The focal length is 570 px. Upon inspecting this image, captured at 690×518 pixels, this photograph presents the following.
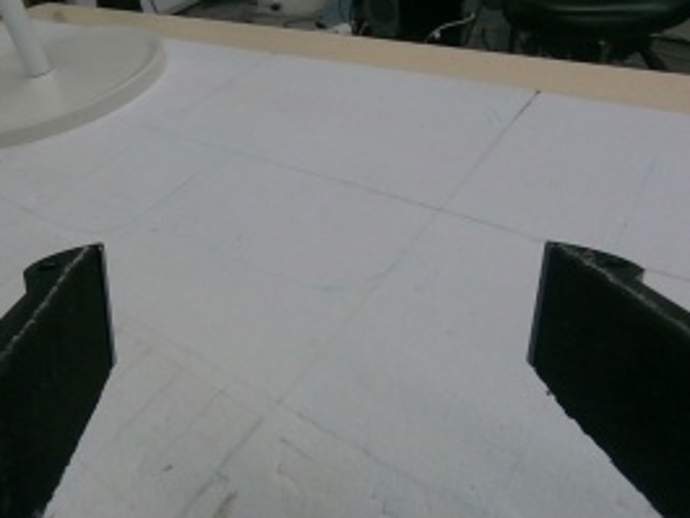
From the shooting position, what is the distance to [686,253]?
0.240 m

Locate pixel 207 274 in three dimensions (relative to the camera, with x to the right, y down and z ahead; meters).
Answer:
(-0.062, 0.007, 0.248)

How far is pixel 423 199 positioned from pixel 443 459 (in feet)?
0.442

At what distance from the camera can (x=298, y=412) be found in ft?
0.634

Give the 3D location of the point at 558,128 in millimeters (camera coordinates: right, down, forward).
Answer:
(111, -69, 317)

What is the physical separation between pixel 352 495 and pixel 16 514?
0.120 m

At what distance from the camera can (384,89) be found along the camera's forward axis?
0.372 metres

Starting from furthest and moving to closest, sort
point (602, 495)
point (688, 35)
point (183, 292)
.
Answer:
point (688, 35) > point (183, 292) > point (602, 495)

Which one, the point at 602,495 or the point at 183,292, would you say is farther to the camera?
the point at 183,292

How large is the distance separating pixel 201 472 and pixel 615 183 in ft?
0.726

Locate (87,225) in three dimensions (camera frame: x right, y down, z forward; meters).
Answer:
(-0.137, -0.018, 0.284)

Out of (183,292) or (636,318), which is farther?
(183,292)

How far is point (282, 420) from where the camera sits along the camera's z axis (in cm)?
19.1

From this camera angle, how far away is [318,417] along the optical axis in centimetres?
19.1

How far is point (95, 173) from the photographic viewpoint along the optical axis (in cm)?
32.6

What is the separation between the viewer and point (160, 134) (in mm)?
355

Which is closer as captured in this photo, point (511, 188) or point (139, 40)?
point (511, 188)

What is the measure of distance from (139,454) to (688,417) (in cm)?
16.1

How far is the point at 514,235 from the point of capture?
10.03 inches

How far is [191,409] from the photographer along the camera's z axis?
0.641 ft

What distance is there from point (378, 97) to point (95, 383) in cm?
30.7

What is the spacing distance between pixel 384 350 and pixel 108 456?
0.104m

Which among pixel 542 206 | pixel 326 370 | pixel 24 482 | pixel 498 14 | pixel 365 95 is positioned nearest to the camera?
pixel 24 482
